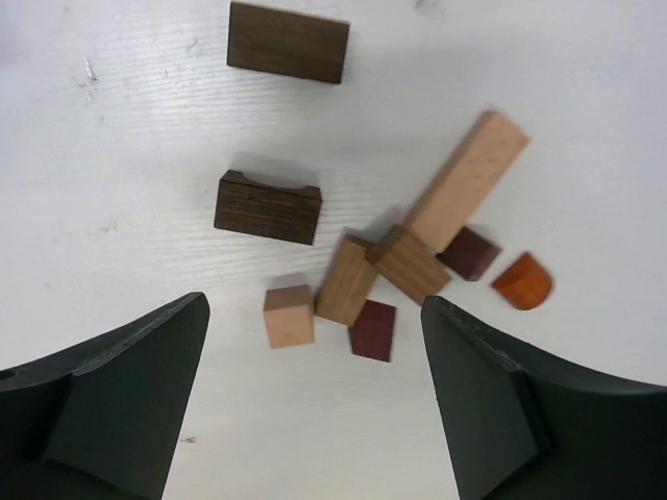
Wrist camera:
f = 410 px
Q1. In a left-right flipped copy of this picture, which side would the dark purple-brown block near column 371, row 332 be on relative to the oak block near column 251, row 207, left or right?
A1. left

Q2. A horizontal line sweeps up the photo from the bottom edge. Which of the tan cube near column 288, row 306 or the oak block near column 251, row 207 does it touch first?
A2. the tan cube

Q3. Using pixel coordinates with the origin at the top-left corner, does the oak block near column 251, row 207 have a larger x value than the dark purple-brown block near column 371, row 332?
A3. no

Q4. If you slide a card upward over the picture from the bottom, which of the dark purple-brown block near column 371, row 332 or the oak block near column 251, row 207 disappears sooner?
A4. the dark purple-brown block

